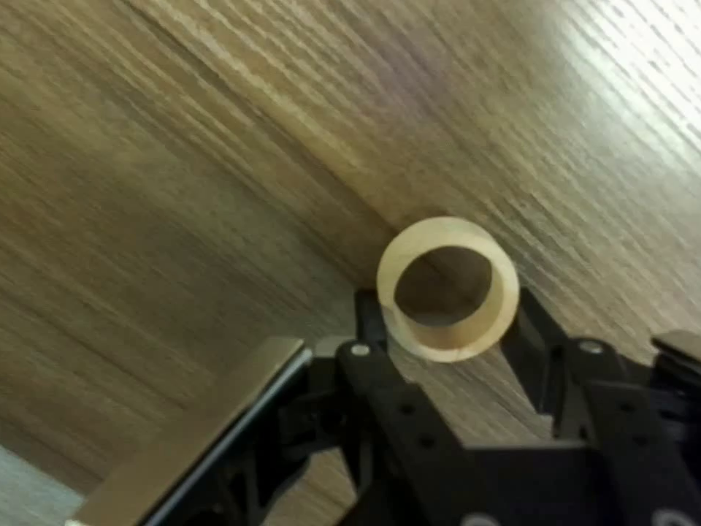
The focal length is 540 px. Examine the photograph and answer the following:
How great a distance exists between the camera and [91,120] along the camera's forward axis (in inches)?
6.45

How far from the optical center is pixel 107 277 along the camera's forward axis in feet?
0.603

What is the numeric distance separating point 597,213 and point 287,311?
0.349 feet

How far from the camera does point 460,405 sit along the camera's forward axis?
197 mm

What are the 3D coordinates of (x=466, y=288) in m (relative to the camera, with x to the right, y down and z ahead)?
(0.039, 0.009, 0.180)

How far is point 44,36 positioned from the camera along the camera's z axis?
0.509 ft

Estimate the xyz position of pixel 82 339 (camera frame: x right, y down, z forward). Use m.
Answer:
(-0.096, 0.027, 0.193)

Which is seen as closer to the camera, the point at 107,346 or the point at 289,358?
the point at 289,358

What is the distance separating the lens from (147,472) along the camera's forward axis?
0.087 metres

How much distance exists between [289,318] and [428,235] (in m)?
0.059

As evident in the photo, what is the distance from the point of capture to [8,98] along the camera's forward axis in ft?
0.533

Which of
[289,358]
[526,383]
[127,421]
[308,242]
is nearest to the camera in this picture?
[289,358]

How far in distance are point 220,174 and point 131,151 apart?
0.028 m

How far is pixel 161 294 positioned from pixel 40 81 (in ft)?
0.243

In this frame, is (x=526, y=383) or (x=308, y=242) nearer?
(x=526, y=383)

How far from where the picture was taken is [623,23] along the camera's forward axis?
0.147 meters

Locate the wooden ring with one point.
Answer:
(442, 231)

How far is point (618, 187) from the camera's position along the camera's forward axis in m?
0.164
